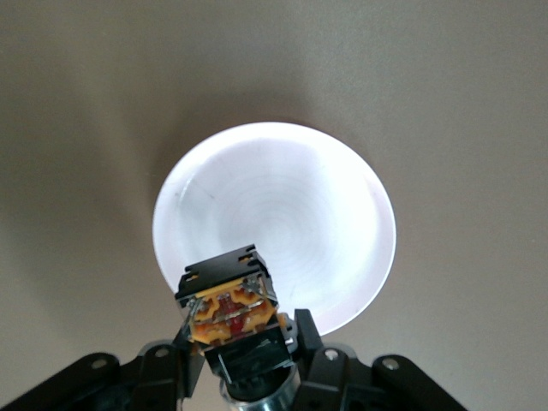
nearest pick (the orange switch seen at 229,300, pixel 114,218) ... the orange switch seen at 229,300
